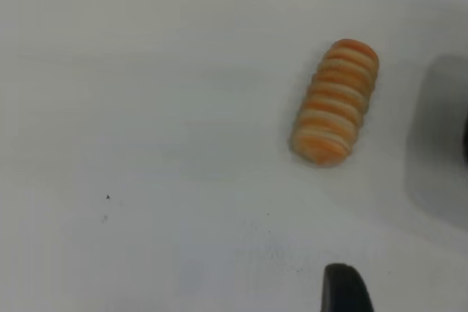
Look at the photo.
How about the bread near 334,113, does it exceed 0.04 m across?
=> Yes
